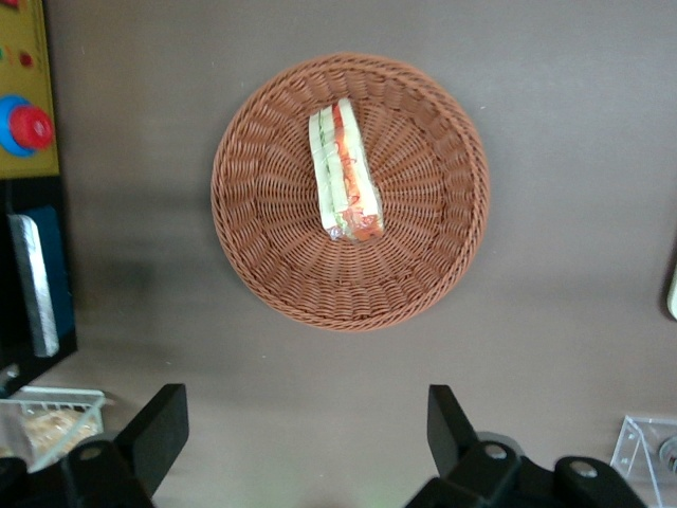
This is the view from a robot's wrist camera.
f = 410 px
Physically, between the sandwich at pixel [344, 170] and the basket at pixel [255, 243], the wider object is the basket.
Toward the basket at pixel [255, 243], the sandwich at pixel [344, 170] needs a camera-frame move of 10.4 centimetres left, 6.4 centimetres down and 10.2 centimetres forward.
